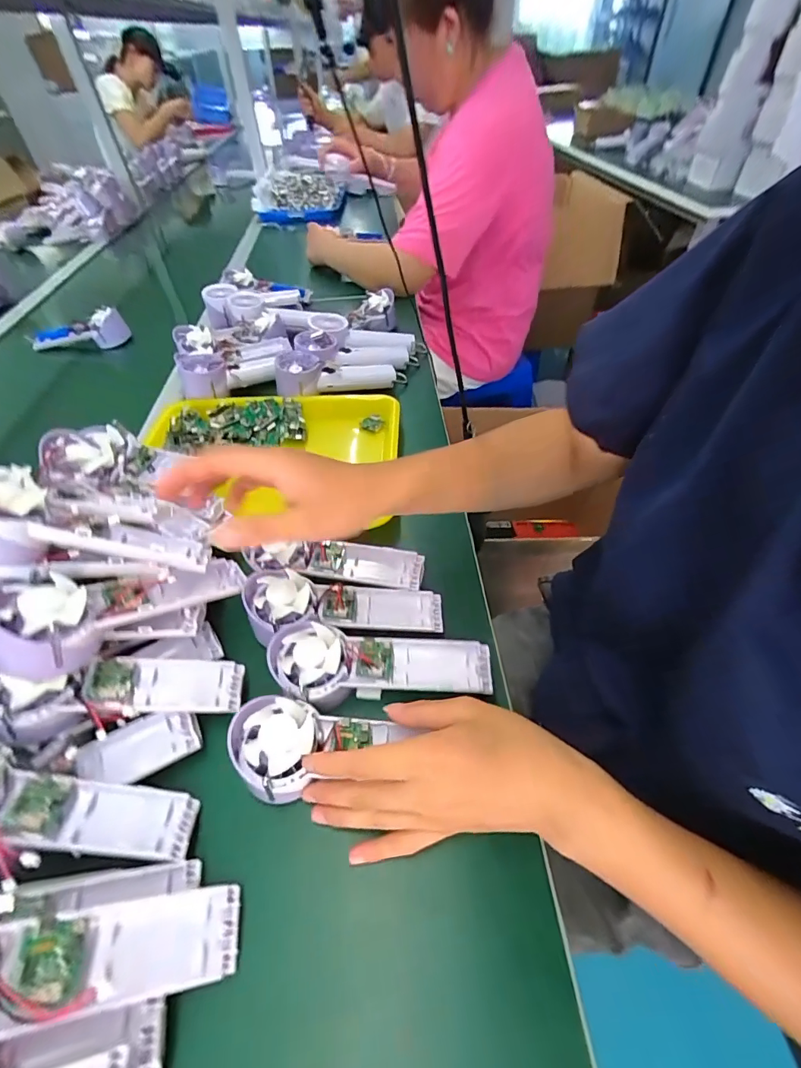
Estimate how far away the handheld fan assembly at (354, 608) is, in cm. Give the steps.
Edge pixels: (245, 610), (440, 598)
True size ~ 18.1 cm
Size in the image = sqrt((440 - 245)**2 + (610 - 598)**2) = 195 px
Focal length ~ 440 px
Depth = focal length * true size / size in the image = 440 * 18.1 / 195 = 40.8 cm
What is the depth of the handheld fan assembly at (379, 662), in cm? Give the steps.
Edge pixels: (266, 659), (493, 688)
True size ~ 18.5 cm
Size in the image = sqrt((493 - 266)**2 + (688 - 659)**2) = 229 px
Depth = focal length * true size / size in the image = 440 * 18.5 / 229 = 35.5 cm
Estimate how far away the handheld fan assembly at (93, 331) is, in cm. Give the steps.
Edge pixels: (35, 351), (123, 318)
True size ~ 17.5 cm
Size in the image = sqrt((123 - 35)**2 + (351 - 318)**2) = 94 px
Depth = focal length * true size / size in the image = 440 * 17.5 / 94 = 81.9 cm
